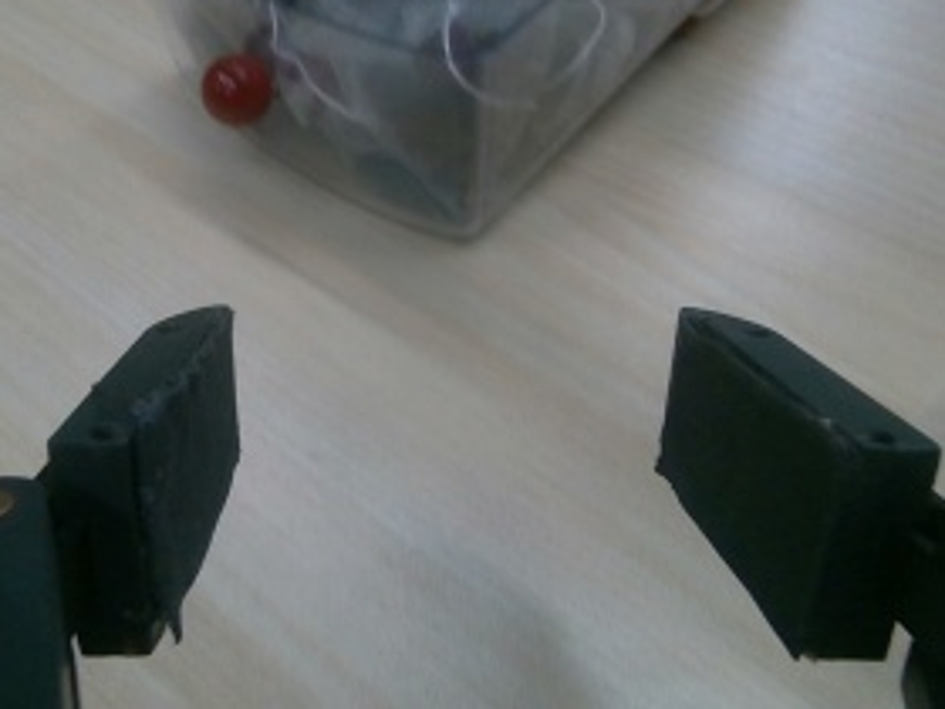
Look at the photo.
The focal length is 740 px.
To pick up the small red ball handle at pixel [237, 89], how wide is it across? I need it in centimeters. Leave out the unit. 1.7
